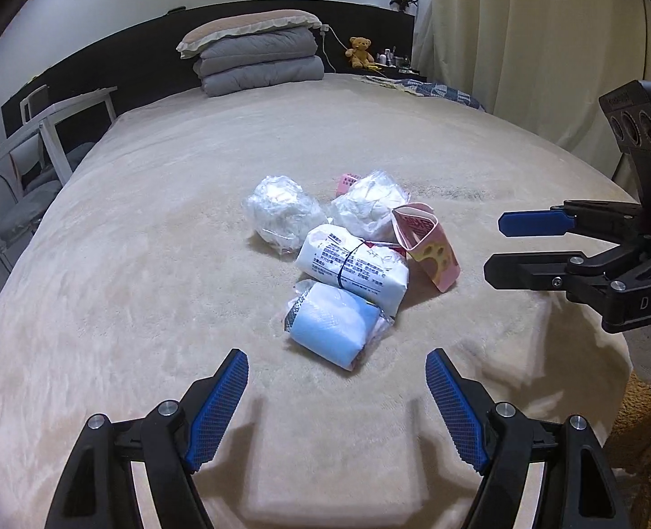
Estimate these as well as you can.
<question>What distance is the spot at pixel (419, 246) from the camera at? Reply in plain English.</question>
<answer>Measured from the camera, the spot at pixel (419, 246) is 6.1 in away.</answer>
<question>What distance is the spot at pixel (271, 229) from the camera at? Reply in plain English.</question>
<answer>Measured from the camera, the spot at pixel (271, 229) is 7.9 in away.</answer>
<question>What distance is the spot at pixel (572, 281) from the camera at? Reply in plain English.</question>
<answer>Measured from the camera, the spot at pixel (572, 281) is 3.3 in away.</answer>
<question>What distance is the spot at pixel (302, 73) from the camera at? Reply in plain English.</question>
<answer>Measured from the camera, the spot at pixel (302, 73) is 44.8 in away.</answer>
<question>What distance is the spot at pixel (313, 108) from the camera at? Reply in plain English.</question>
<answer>Measured from the camera, the spot at pixel (313, 108) is 22.8 in away.</answer>
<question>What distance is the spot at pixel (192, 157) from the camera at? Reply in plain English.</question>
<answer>Measured from the camera, the spot at pixel (192, 157) is 14.8 in away.</answer>
